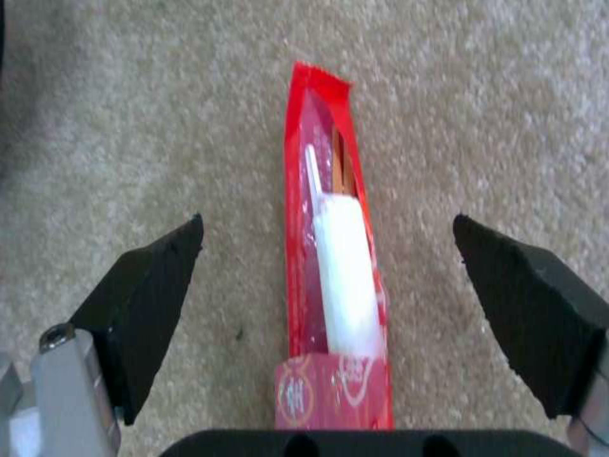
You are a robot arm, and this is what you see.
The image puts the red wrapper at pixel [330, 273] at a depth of one hundred thirty-four millimetres.
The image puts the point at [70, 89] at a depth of two hundred thirty-four millimetres.
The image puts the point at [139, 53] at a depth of two hundred twenty-five millimetres.
